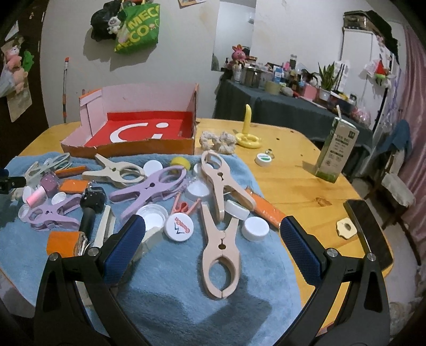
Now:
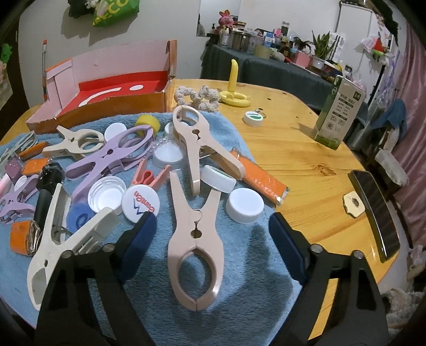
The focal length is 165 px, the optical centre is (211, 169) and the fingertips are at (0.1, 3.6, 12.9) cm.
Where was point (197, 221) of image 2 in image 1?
[223, 238]
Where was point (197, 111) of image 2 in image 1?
[219, 156]
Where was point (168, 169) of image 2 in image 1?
[199, 201]
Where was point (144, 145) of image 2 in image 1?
[179, 182]
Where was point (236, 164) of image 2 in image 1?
[249, 199]
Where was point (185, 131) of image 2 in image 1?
[212, 173]
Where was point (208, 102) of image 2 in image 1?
[226, 145]
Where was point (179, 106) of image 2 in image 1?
[205, 151]
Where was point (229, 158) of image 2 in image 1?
[244, 195]
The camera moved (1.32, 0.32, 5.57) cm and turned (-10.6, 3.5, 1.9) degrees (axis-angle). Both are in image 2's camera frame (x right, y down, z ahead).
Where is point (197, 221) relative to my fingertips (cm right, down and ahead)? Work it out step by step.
In image 1: (223, 238)
Lens distortion: small
With the camera's turn undone = (223, 238) rotated by (10.6, -3.5, -1.9) degrees = (214, 204)
Parallax in x = 214 - 197 = 17 px
Pixels from centre = 214 - 211 = 3 px
Depth = (focal length · move right - pixels from centre · move ahead) / parallax = (165 · 1.32 - 3 · 5.57) / 17 = (217.8 - 16.71) / 17 = 201.09 / 17 = 11.8 cm
Right of the camera ≈ -1.0 cm
Down from the camera ≈ 3.9 cm
Offset = (right, down, depth) - fingertips = (-1.0, 3.9, 11.8) - (0.1, 3.6, 12.9) = (-1.1, 0.3, -1.1) cm
Between the fingers? yes
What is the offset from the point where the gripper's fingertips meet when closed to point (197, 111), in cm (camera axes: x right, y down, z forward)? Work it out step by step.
In image 1: (219, 156)
Lens distortion: too large to triangulate
Depth by eye ≈ 19.0 cm
Right of the camera ≈ -1.8 cm
Down from the camera ≈ -7.0 cm
Offset = (right, down, depth) - fingertips = (-1.8, -7.0, 19.0) - (0.1, 3.6, 12.9) = (-1.9, -10.6, 6.1) cm
Between the fingers? no
